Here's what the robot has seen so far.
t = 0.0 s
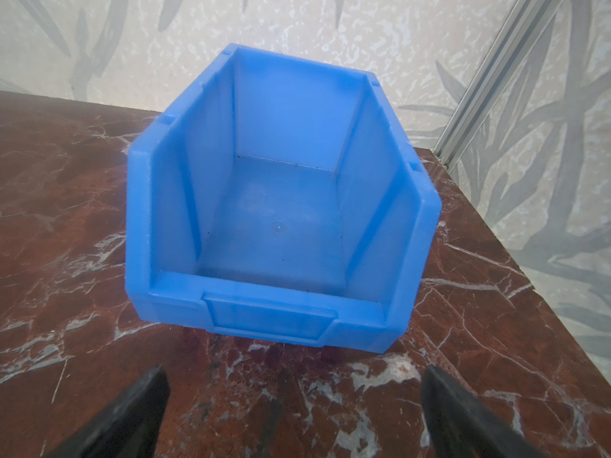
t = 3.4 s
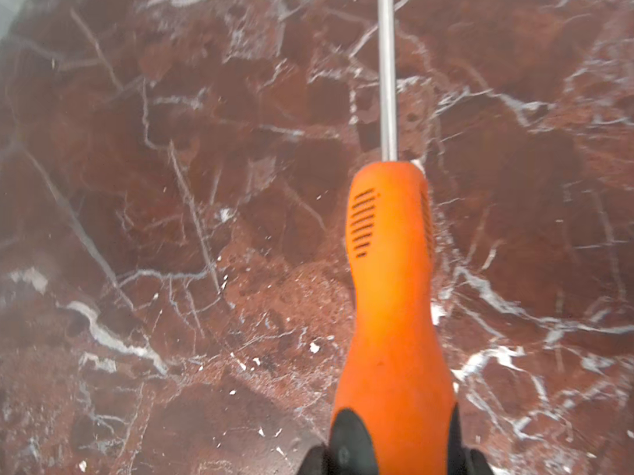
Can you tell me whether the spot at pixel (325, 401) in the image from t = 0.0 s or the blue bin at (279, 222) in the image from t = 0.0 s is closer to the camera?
The spot at pixel (325, 401) in the image from t = 0.0 s.

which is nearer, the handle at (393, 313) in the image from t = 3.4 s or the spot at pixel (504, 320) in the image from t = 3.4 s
The handle at (393, 313) in the image from t = 3.4 s.

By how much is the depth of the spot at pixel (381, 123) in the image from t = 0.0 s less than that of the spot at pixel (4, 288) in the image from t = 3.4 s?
0.197 m.

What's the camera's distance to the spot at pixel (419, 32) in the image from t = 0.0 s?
~0.374 m.

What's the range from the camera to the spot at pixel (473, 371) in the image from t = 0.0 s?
~0.200 m.

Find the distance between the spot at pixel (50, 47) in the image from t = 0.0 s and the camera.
~0.334 m.

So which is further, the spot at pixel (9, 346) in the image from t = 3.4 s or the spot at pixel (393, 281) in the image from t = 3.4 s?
The spot at pixel (9, 346) in the image from t = 3.4 s.

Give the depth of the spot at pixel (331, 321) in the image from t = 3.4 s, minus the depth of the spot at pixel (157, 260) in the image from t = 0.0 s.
0.131 m.

